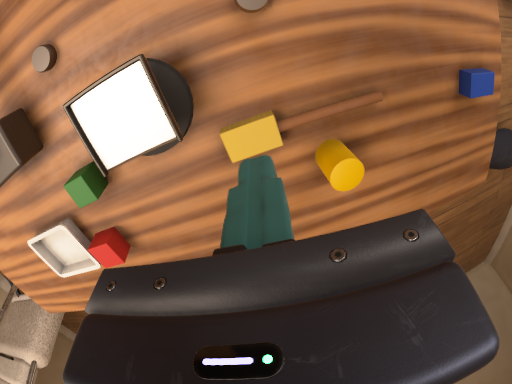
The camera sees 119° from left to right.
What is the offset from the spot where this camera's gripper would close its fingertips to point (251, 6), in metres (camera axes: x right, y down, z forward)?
(-0.007, -0.217, 0.092)

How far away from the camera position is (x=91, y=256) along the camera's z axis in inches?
16.83

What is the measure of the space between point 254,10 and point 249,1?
14 mm

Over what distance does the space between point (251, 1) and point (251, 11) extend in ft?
0.045

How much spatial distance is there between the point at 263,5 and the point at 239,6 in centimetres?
3.0

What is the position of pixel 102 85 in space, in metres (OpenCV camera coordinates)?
(-0.177, -0.123, 0.227)

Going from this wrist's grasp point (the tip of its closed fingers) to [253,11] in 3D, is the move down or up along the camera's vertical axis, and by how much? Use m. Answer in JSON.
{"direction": "up", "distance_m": 0.213}

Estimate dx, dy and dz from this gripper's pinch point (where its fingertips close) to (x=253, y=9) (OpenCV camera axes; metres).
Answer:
(-0.005, -0.214, 0.095)

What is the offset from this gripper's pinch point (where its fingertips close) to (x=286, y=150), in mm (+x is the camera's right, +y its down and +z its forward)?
(47, -53, 232)

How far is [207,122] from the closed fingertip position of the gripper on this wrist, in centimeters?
22.4

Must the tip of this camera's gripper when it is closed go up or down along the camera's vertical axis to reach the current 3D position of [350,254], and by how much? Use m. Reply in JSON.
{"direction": "down", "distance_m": 0.029}

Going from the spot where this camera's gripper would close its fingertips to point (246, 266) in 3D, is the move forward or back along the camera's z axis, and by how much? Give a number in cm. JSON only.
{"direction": "back", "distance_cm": 8.9}

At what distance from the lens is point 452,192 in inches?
19.34

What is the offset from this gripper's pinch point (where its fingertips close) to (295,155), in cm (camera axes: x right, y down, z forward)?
(6.2, -4.6, 23.9)

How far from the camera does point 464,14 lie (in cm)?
24.9

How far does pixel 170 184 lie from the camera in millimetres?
395

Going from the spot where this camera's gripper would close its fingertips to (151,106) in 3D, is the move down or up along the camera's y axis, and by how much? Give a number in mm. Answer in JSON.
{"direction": "up", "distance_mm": 84}

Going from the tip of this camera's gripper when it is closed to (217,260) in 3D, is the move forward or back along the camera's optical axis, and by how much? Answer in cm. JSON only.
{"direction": "back", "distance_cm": 8.5}

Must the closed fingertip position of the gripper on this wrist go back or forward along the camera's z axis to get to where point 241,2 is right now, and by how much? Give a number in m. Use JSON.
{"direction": "forward", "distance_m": 0.088}

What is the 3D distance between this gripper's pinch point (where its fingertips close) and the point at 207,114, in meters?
0.222
